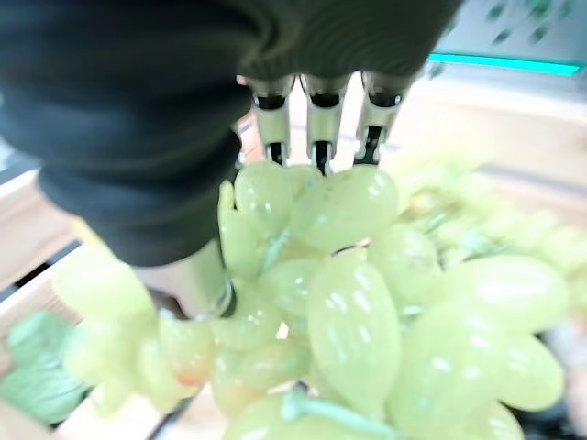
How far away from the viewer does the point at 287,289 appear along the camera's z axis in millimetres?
103

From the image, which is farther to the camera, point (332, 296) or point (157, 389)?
point (157, 389)

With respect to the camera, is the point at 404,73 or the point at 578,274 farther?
the point at 578,274

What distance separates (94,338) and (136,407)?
81mm

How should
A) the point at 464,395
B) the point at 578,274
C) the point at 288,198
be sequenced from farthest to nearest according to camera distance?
the point at 578,274 → the point at 288,198 → the point at 464,395

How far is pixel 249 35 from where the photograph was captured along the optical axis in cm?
5.0

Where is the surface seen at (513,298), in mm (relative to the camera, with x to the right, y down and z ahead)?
(73, 20, 91)

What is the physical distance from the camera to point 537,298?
3.50 inches

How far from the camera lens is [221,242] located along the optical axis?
0.257 feet

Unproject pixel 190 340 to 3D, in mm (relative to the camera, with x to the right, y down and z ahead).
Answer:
(-35, 41, 112)

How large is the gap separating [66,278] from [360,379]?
15.8cm

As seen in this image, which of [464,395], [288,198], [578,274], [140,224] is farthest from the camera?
[578,274]

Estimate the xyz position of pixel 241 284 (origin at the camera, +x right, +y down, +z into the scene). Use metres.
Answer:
(-0.015, 0.019, 0.112)

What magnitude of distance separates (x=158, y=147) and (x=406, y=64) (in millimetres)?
70

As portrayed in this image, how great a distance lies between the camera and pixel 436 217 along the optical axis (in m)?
0.258

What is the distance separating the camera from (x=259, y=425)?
0.271 ft

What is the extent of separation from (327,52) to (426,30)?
23mm

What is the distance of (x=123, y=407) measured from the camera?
0.185 meters

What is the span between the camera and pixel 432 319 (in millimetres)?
87

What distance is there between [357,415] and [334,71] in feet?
0.300

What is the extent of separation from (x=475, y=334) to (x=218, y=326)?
0.261 ft

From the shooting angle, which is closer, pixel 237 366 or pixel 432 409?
pixel 432 409

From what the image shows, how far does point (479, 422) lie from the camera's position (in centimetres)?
8.9
